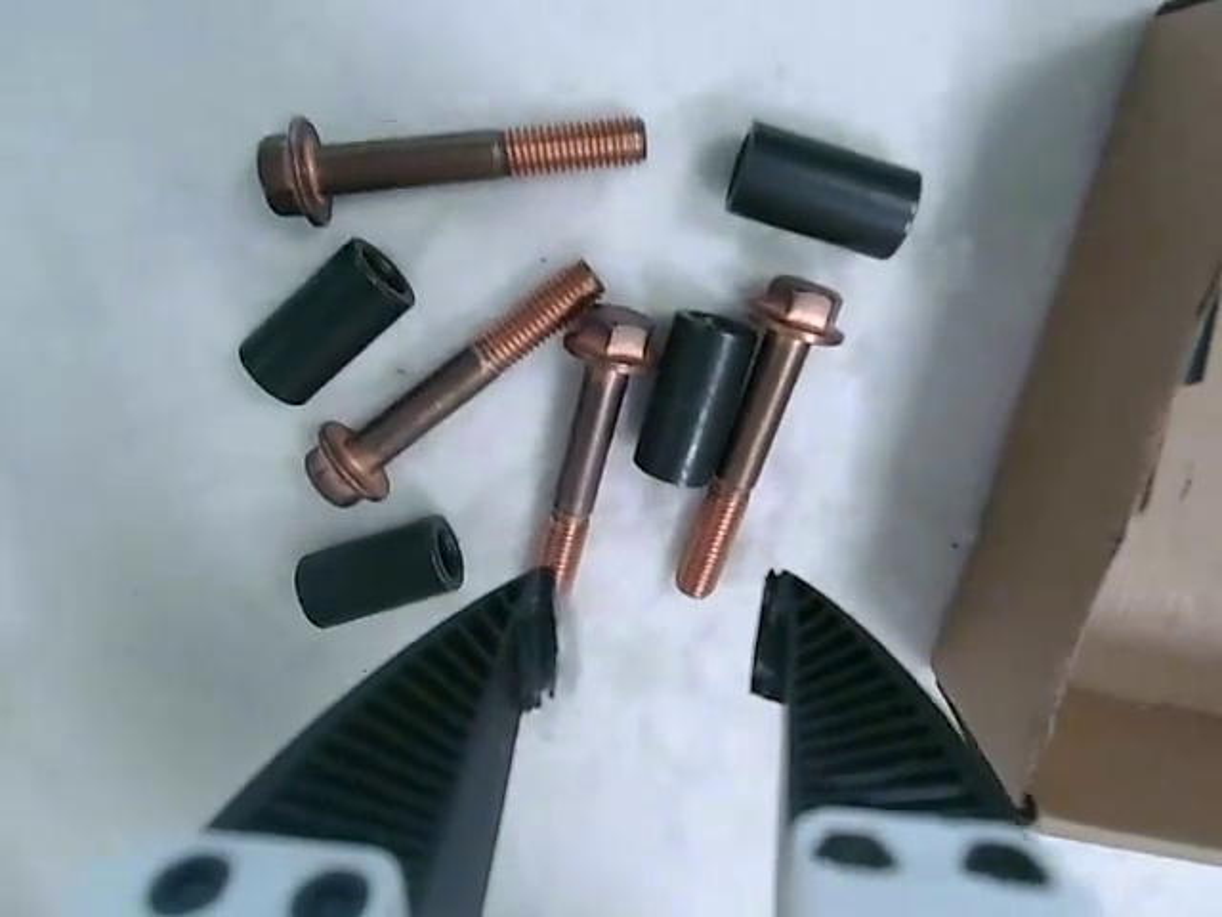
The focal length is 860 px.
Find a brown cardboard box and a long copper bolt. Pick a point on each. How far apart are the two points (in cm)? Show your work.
Brown cardboard box: at (1051, 629), depth ≈ 16.4 cm
Long copper bolt: at (346, 467), depth ≈ 18.7 cm
Gap across the image ≈ 14.4 cm
Depth gap = 18.7 - 16.4 = 2.3 cm
Total distance = √(gap across the image² + depth gap²) = √(14.4² + 2.3²) = 14.6 cm
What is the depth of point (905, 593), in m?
0.208
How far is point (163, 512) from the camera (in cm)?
20.9
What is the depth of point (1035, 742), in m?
0.162
